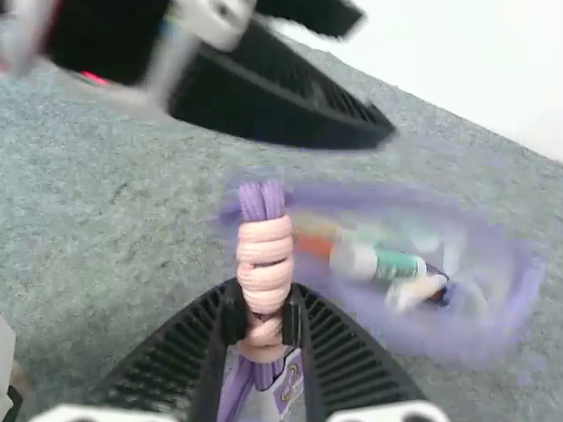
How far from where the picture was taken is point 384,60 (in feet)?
1.749

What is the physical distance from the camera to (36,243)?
0.327 meters

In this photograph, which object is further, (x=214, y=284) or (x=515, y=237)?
(x=515, y=237)

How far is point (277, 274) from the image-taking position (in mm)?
115

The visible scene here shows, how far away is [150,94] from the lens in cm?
10.6

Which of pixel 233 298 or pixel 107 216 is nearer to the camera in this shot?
pixel 233 298

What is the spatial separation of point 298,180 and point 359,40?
0.831 feet

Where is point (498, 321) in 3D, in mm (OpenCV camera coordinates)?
(165, 84, 310)

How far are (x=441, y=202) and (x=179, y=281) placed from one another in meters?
0.253

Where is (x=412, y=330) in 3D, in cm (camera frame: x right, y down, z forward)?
(9.6, 8.7, 29.9)

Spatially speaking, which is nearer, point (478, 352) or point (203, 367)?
point (203, 367)

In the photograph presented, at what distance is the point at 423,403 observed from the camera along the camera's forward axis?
76 millimetres

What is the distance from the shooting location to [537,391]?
0.906 ft

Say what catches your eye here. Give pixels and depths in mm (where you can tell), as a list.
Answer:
- pouch (466, 302): 319 mm
- white glue stick (375, 262)

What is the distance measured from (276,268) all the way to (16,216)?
1.029 feet

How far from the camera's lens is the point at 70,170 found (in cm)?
38.4

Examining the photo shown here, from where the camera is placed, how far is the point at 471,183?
1.370ft
